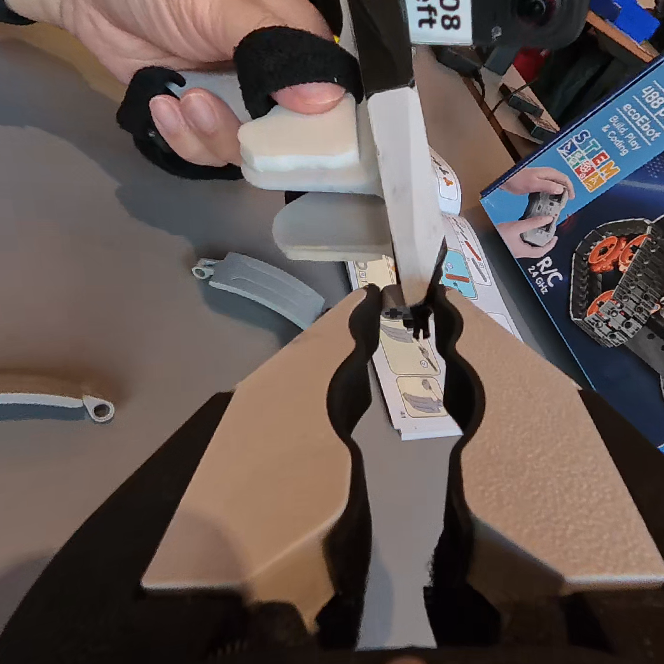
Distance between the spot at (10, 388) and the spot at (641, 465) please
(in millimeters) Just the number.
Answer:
181
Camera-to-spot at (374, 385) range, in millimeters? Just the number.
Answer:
258
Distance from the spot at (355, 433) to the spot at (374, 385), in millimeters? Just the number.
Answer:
32
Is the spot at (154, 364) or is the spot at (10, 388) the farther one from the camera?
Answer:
spot at (154, 364)
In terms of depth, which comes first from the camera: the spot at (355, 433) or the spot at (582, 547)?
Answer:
spot at (582, 547)
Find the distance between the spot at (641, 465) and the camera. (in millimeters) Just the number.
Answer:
72
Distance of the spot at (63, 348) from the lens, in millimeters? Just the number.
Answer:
209
